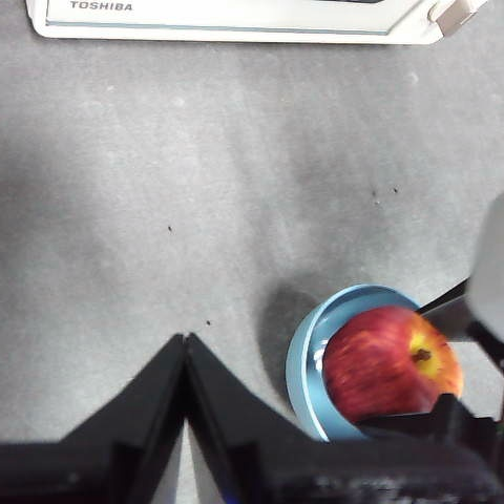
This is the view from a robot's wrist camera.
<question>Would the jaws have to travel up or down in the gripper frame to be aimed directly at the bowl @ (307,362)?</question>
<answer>Down</answer>
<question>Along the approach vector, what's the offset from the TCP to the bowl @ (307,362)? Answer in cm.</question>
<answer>About 17.5 cm</answer>
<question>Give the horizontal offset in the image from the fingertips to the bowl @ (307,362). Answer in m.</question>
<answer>0.083 m right</answer>
